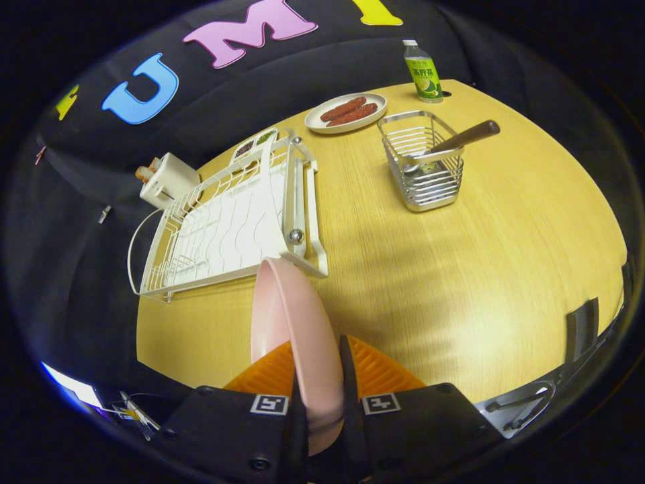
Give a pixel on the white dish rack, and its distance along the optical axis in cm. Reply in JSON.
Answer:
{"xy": [227, 222], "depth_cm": 42.0}

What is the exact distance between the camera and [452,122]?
31.6 centimetres

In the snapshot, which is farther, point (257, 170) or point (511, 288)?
point (257, 170)

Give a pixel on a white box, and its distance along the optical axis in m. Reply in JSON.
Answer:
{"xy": [166, 180], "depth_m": 0.446}

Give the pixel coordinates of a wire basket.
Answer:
[425, 165]

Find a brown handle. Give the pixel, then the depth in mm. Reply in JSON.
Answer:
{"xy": [463, 139], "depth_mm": 138}

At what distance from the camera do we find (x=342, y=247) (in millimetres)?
291

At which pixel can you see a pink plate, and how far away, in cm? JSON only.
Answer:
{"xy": [294, 329], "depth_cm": 9.6}

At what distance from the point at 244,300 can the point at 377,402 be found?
30.3 centimetres

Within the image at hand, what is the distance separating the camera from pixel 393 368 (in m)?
0.089

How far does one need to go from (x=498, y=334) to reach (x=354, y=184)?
1.015 feet

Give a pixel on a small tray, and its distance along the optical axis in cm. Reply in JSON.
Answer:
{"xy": [254, 142], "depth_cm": 55.0}

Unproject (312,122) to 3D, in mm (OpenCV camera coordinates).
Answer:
(-26, -342, 471)

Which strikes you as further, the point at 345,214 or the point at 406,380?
the point at 345,214

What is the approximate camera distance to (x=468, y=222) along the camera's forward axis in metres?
0.227

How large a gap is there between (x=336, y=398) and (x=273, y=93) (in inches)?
31.30

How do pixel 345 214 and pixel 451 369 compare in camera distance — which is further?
pixel 345 214

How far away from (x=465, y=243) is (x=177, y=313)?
1.792 ft

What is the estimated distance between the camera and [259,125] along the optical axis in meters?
0.636

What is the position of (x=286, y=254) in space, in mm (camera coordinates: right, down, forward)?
(-34, 13, 206)

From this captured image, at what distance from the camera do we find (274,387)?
7.6 centimetres

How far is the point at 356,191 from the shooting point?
32.8 centimetres

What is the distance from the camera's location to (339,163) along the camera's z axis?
0.377 metres
